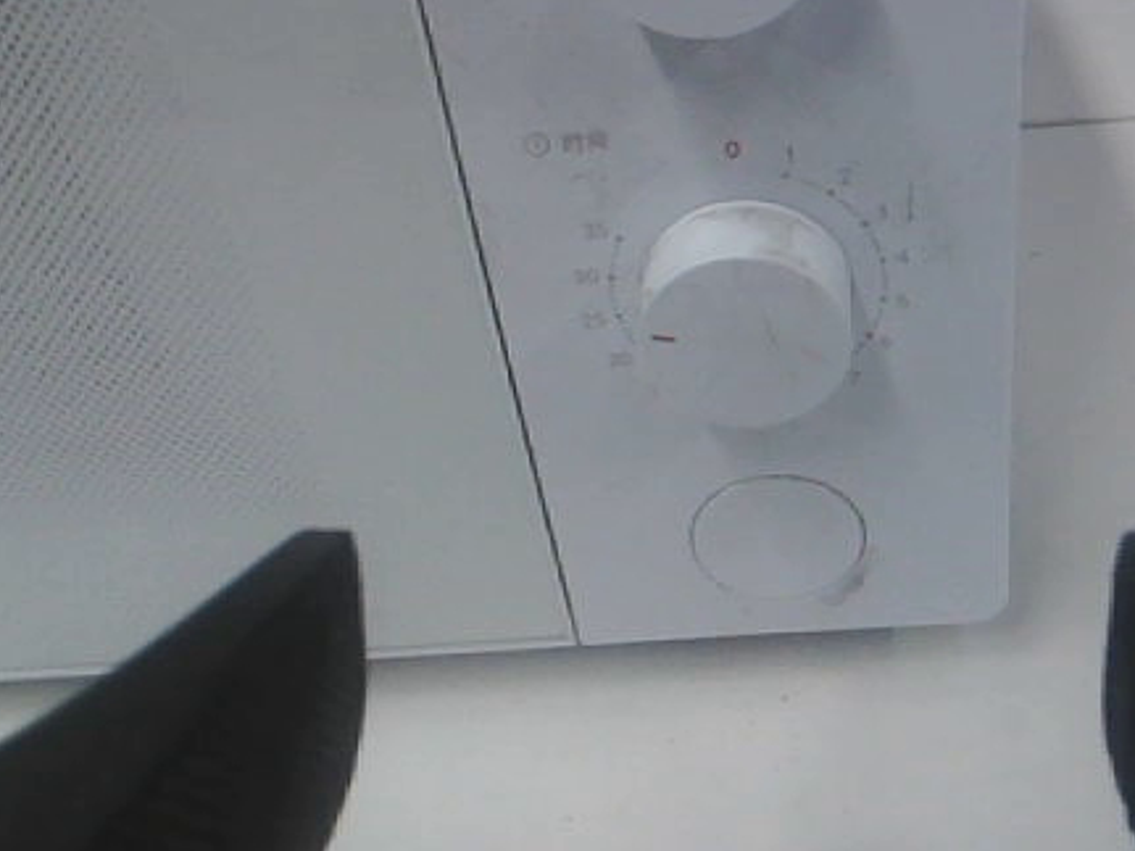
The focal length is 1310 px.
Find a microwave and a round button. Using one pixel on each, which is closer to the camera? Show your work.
Microwave: at (459, 117), depth ≈ 21.6 cm
Round button: at (770, 538), depth ≈ 26.8 cm
Depths: 21.6 < 26.8
Closer: microwave
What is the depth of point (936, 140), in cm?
21.7
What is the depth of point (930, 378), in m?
0.244
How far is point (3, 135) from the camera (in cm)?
22.1
